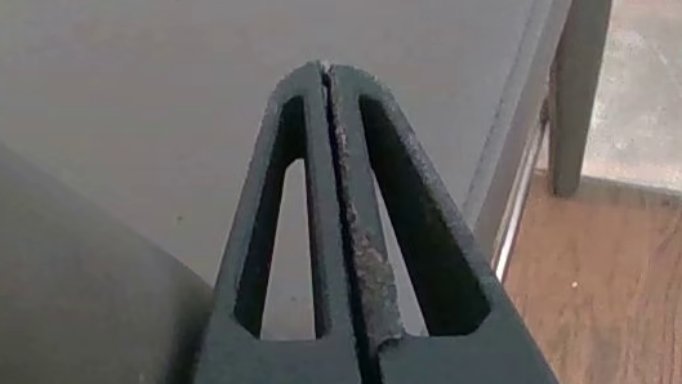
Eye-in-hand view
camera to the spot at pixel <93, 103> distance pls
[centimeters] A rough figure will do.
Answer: 27 cm
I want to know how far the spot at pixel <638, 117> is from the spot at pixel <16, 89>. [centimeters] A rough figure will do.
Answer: 71 cm
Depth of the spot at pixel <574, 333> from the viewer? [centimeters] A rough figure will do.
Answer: 78 cm
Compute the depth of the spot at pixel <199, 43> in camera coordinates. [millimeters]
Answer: 276 mm
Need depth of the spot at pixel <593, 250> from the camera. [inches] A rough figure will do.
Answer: 32 in
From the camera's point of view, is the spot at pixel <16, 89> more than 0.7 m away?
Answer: no
